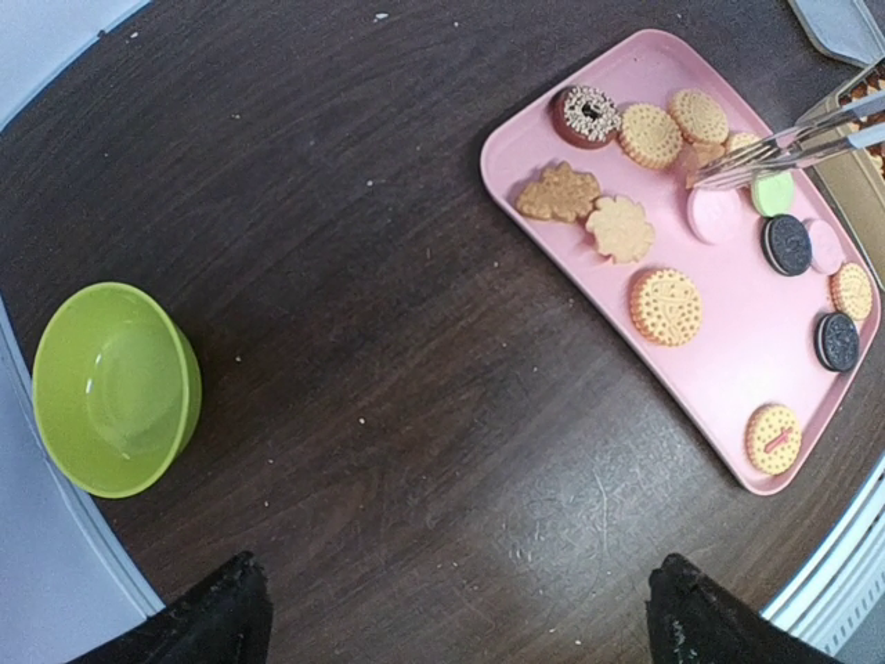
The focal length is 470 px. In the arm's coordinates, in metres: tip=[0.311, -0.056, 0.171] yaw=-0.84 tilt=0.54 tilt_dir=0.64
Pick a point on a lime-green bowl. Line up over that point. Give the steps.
Lime-green bowl: at (118, 390)
Where the gripper would land: (442, 474)
Error right in the image ~ -0.199 m
Error up in the image ~ 0.040 m
Image right, in the arm's axes = (cos(yaw), sin(yaw)) = (cos(-0.84), sin(-0.84)) = (0.667, -0.745)
Image up, in the arm's axes = (-sin(yaw), cos(yaw)) = (0.745, 0.667)
Move = error right * image right + error up * image up = -0.199 * (0.667, -0.745) + 0.040 * (0.745, 0.667) = (-0.103, 0.175) m
Target = tip + move = (0.311, -0.056) + (-0.103, 0.175) = (0.208, 0.119) m
Distance to move = sqrt((-0.103)**2 + 0.175**2) = 0.203 m
Lined up already (within 0.02 m)? 0.203 >= 0.02, so no
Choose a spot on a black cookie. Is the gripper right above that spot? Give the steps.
Black cookie: at (837, 342)
Where the gripper would land: (442, 474)
Error right in the image ~ 0.294 m
Error up in the image ~ 0.078 m
Image right, in the arm's axes = (cos(yaw), sin(yaw)) = (cos(-0.84), sin(-0.84)) = (0.667, -0.745)
Image up, in the arm's axes = (-sin(yaw), cos(yaw)) = (0.745, 0.667)
Move = error right * image right + error up * image up = 0.294 * (0.667, -0.745) + 0.078 * (0.745, 0.667) = (0.254, -0.167) m
Target = tip + move = (0.311, -0.056) + (0.254, -0.167) = (0.565, -0.223) m
Distance to move = sqrt(0.254**2 + (-0.167)**2) = 0.304 m
Lined up (within 0.02 m)? 0.304 >= 0.02, so no
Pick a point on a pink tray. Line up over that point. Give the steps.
Pink tray: at (751, 358)
Where the gripper would land: (442, 474)
Error right in the image ~ 0.209 m
Error up in the image ~ 0.067 m
Image right, in the arm's axes = (cos(yaw), sin(yaw)) = (cos(-0.84), sin(-0.84)) = (0.667, -0.745)
Image up, in the arm's axes = (-sin(yaw), cos(yaw)) = (0.745, 0.667)
Move = error right * image right + error up * image up = 0.209 * (0.667, -0.745) + 0.067 * (0.745, 0.667) = (0.189, -0.111) m
Target = tip + move = (0.311, -0.056) + (0.189, -0.111) = (0.500, -0.167) m
Distance to move = sqrt(0.189**2 + (-0.111)**2) = 0.219 m
Lined up already (within 0.02 m)? 0.219 >= 0.02, so no
